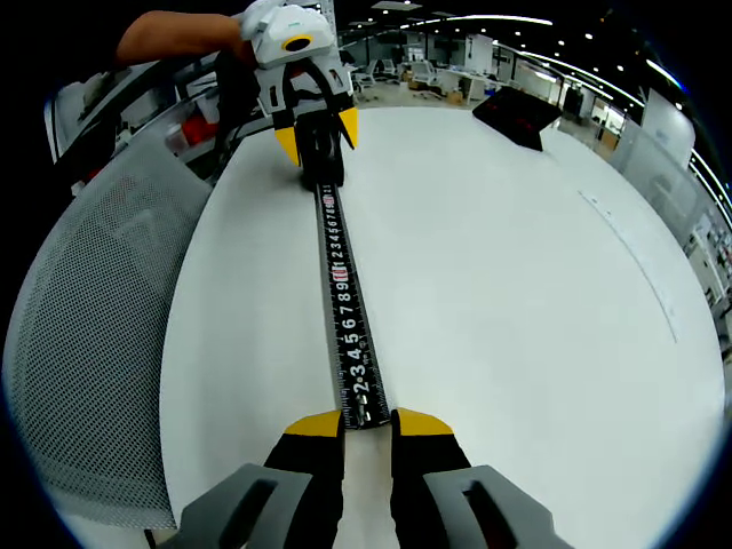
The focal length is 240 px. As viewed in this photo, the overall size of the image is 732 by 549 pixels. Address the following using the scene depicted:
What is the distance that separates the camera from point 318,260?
18.9cm

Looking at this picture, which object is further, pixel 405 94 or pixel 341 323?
pixel 405 94

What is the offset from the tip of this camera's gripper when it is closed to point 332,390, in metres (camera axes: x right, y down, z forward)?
(-0.025, -0.003, 0.007)

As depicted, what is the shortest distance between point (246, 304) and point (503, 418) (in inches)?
7.68

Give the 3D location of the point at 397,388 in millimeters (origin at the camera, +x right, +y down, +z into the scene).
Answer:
(17, 56, 132)

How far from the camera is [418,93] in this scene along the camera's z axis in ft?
10.19

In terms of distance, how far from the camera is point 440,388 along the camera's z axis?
0.13 m

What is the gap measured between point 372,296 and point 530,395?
12.8cm

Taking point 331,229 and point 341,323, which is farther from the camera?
point 331,229

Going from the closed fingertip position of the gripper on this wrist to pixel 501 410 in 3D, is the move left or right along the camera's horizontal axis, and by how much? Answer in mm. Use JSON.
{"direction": "right", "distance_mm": 77}

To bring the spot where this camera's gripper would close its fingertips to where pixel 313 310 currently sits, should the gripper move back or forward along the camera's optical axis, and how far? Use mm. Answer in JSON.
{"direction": "forward", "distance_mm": 38}

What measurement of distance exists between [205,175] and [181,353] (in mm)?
1536

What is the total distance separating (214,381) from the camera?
135 mm

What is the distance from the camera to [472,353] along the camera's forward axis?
0.14 metres

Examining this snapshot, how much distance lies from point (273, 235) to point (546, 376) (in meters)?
0.25

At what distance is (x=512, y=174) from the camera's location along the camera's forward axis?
0.867ft

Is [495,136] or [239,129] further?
[239,129]

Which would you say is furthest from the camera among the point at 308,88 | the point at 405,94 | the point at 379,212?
the point at 405,94

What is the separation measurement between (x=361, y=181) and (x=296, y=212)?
0.08 m

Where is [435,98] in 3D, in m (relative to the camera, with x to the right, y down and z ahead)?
(1.098, -3.167, 2.961)

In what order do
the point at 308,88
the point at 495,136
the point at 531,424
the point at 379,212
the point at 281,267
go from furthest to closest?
the point at 308,88 → the point at 495,136 → the point at 379,212 → the point at 281,267 → the point at 531,424

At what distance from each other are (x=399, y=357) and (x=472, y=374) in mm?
47

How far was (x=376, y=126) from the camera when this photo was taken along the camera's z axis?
367 millimetres

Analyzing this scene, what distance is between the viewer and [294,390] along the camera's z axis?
0.436 ft

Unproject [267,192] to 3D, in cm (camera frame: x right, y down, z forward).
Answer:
(-12.4, -12.0, 26.1)

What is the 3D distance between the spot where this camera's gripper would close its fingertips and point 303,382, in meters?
0.04

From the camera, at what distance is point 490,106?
0.42m
